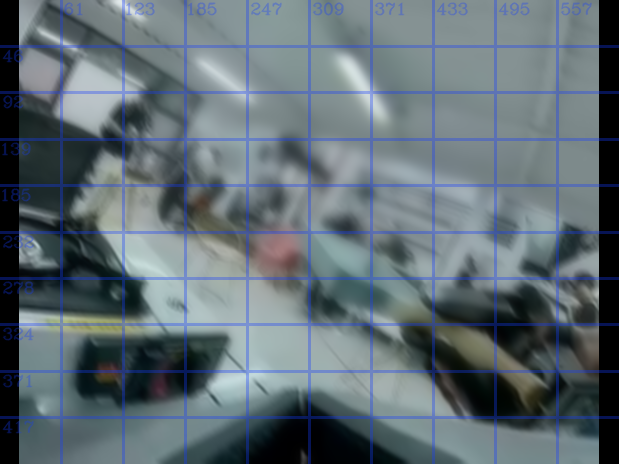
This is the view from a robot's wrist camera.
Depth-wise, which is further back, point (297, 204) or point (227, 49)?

point (297, 204)

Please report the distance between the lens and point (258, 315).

2.62 m

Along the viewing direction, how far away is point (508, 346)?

0.21 m

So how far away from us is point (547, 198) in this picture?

3.15 m

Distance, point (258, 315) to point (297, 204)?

2.37 m

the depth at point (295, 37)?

2.92 m

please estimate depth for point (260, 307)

2.85 m

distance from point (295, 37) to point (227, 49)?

1.14 m

